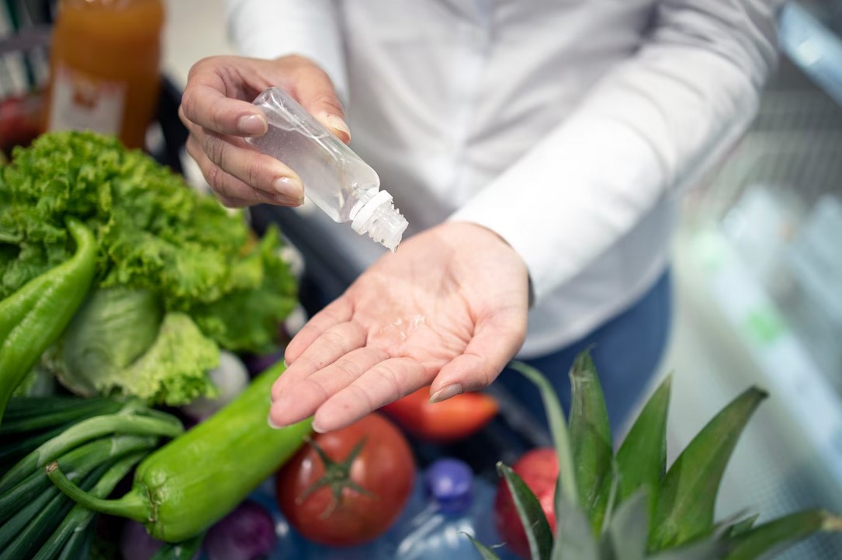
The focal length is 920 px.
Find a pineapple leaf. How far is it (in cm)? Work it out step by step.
Position in the image: (590, 438)
Opposite edges: (584, 350), (597, 530)
Apparent size = sqrt((597 - 584)^2 + (530 - 350)^2) = 180 px
Physical size: about 9.2 cm
Distance from the camera = focal length * physical size / apparent size = 920 * 9.2 / 180 = 47.0 cm
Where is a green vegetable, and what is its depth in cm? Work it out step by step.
Position in the image: (203, 467)
Opposite edges: (95, 509), (309, 421)
Apparent size = sqrt((309 - 95)^2 + (509 - 421)^2) = 231 px
Physical size: about 13.6 cm
Distance from the camera = focal length * physical size / apparent size = 920 * 13.6 / 231 = 54.2 cm
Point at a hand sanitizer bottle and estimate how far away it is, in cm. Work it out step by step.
Position in the image: (327, 170)
Opposite edges: (257, 98), (400, 241)
Apparent size = sqrt((400 - 257)^2 + (241 - 98)^2) = 202 px
Physical size: about 10.9 cm
Distance from the camera = focal length * physical size / apparent size = 920 * 10.9 / 202 = 49.6 cm
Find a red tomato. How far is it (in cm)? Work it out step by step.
Position in the image: (348, 482)
Opposite edges: (289, 521), (408, 443)
Apparent size = sqrt((408 - 289)^2 + (521 - 443)^2) = 142 px
Physical size: about 9.1 cm
Distance from the camera = focal length * physical size / apparent size = 920 * 9.1 / 142 = 59.0 cm
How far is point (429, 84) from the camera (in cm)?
70.6
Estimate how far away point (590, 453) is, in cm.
46.7
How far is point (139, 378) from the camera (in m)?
0.56
